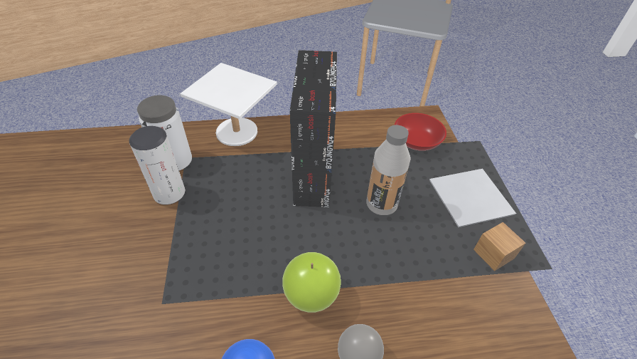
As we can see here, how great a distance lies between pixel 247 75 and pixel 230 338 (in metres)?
0.462

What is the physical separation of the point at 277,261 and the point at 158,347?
195mm

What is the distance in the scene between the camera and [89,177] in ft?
2.329

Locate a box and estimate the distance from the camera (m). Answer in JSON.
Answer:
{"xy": [313, 127], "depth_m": 0.547}

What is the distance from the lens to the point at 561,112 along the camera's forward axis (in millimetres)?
2341

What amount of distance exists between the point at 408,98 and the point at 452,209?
1.833m

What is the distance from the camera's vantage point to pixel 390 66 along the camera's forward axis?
263.5cm

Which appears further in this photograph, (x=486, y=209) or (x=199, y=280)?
(x=486, y=209)

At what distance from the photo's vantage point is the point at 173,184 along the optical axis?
2.113 feet

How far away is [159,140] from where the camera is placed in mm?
582

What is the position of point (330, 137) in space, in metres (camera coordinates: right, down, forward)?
(0.018, -0.059, 0.560)

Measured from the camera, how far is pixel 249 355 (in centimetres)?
44.7

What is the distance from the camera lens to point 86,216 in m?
0.652

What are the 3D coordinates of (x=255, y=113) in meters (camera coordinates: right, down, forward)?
(-0.359, -0.375, 2.269)

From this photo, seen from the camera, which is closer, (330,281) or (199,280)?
(330,281)

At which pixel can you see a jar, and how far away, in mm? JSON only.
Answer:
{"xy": [169, 121], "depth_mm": 645}

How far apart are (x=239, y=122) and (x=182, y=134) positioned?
15.0 centimetres

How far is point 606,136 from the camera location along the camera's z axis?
220.7 centimetres

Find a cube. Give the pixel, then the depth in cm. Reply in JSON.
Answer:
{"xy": [499, 246], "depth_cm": 58.0}

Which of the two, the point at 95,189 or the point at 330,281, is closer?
the point at 330,281

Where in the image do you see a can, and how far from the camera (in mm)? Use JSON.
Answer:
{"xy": [158, 164], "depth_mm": 599}
